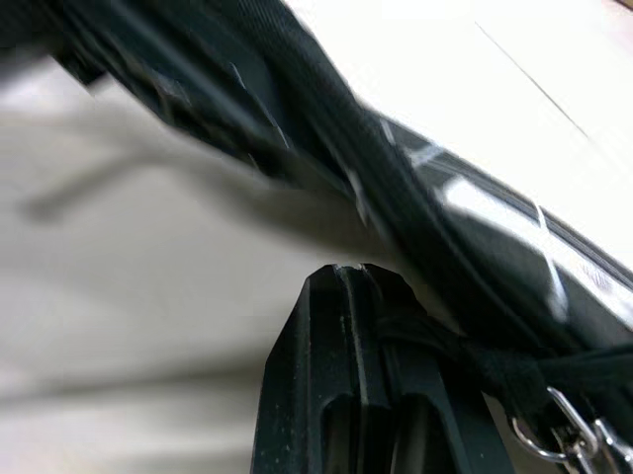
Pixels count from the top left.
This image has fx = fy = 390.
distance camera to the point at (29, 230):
12.5 centimetres.
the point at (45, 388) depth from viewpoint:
10.0 centimetres.
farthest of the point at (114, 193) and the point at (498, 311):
The point at (114, 193).
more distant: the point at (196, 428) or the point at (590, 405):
The point at (196, 428).
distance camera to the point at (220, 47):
7.5 centimetres.
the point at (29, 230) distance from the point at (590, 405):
15.3 centimetres.
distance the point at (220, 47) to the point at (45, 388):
9.5 centimetres.
